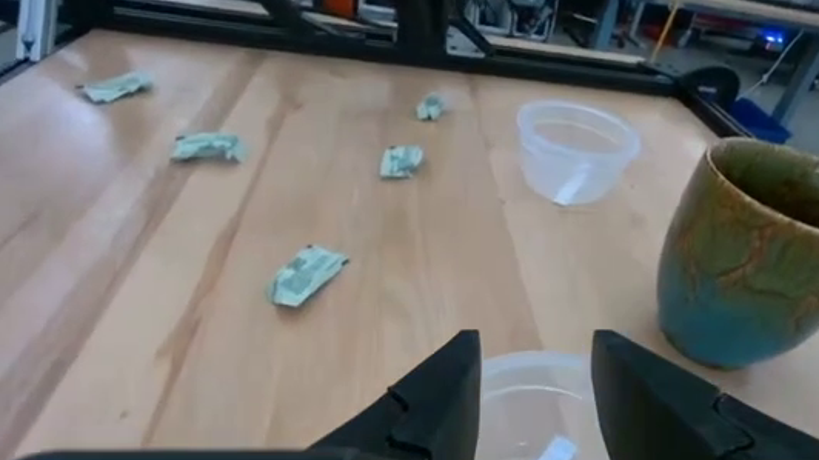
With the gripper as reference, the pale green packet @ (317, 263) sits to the left.
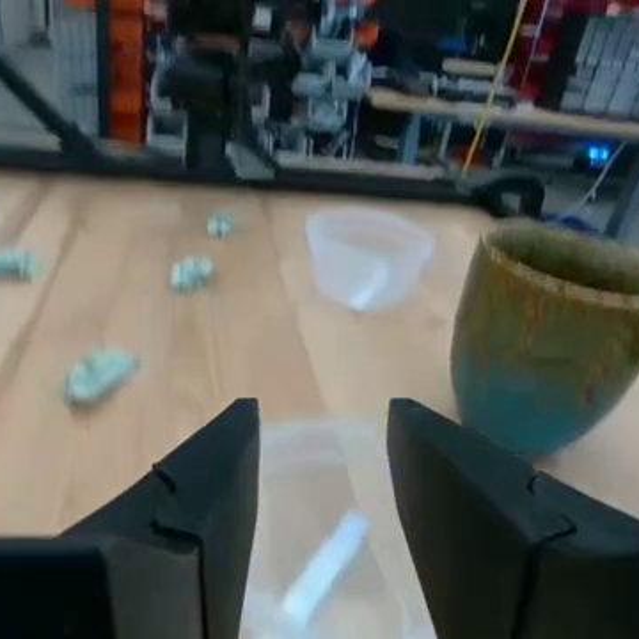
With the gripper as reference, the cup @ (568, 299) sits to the right.
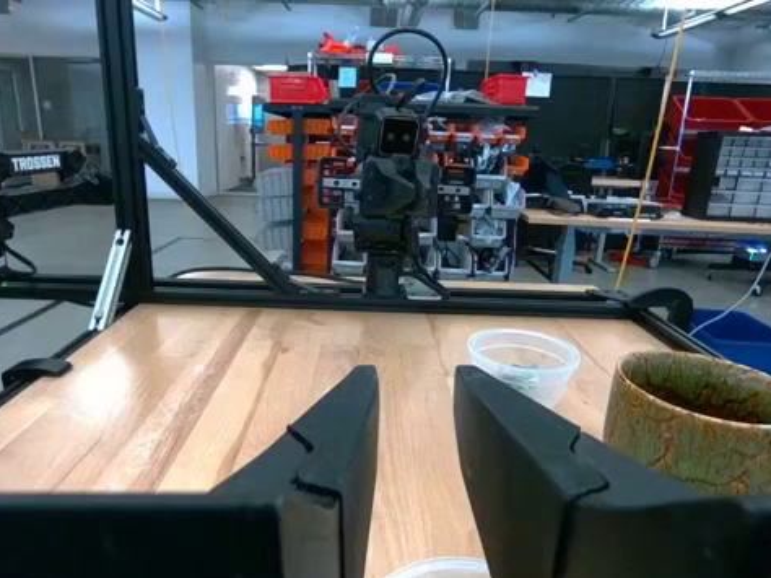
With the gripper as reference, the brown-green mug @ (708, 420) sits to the right.
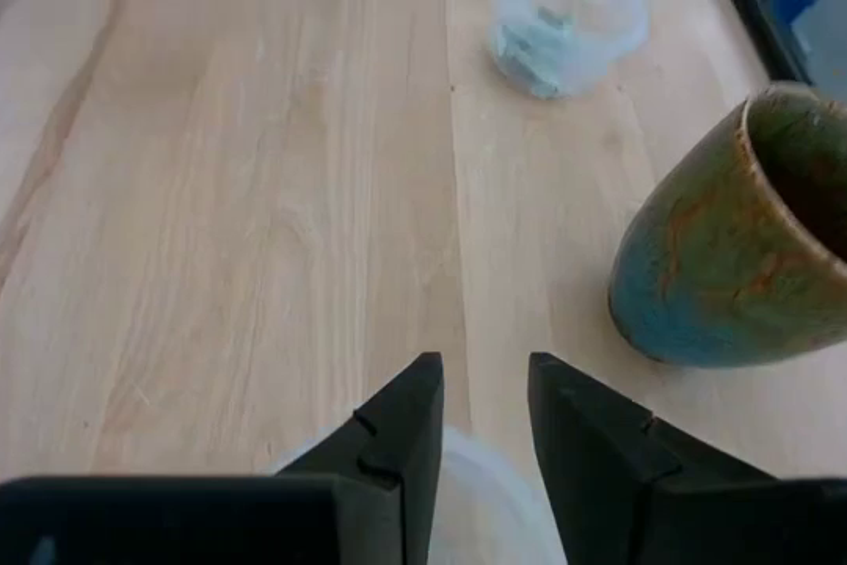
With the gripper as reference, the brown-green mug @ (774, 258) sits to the right.
